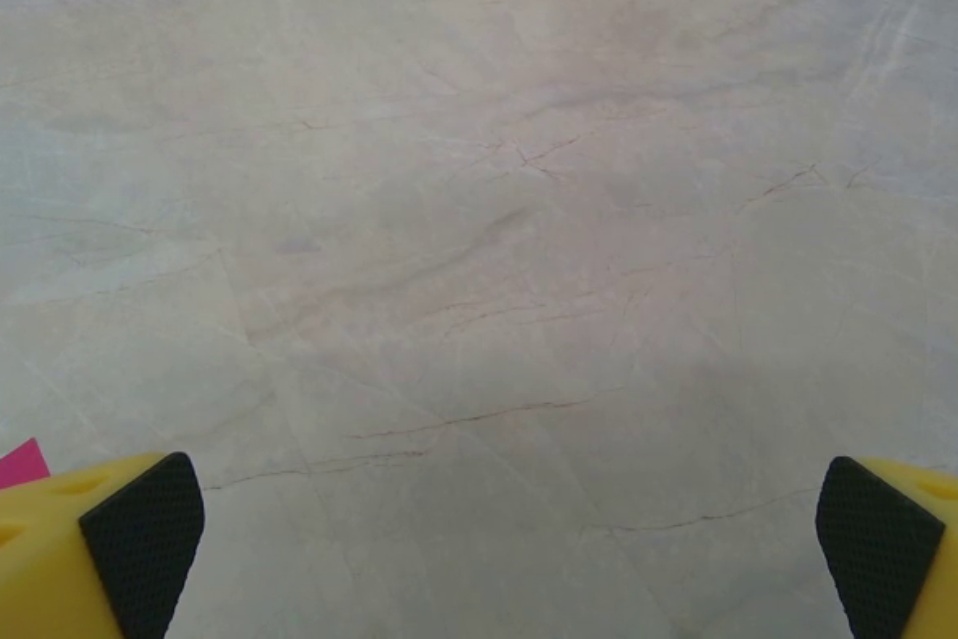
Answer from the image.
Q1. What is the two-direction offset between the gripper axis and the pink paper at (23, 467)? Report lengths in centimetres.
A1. 12.8 cm to the left and 5.3 cm down

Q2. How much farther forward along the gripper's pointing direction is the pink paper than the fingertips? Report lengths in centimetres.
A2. 5.7 cm

